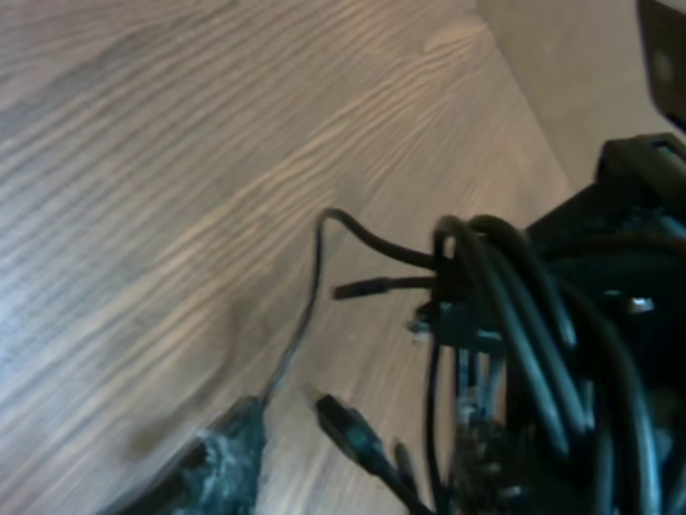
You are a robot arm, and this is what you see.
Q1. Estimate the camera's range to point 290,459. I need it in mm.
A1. 305 millimeters.

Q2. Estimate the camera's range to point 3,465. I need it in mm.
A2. 209 millimeters.

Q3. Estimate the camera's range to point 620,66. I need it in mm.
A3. 689 millimeters.

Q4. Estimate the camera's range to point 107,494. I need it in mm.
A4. 232 millimeters.

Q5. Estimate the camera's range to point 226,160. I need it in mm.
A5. 329 millimeters.

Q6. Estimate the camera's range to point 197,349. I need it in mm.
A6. 281 millimeters.

